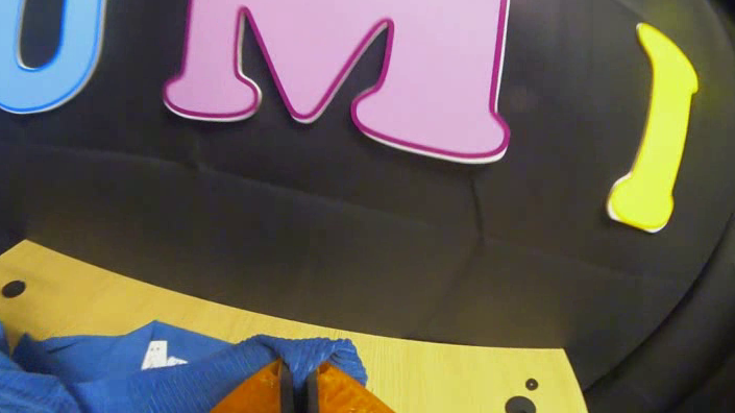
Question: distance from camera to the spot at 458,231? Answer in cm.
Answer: 37.9 cm

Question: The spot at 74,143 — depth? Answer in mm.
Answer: 327 mm

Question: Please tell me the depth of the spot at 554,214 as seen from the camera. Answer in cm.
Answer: 36.5 cm

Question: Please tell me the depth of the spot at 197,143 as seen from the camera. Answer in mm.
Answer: 333 mm

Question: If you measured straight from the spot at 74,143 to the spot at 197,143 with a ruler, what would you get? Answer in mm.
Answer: 215 mm

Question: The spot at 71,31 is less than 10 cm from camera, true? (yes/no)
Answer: no

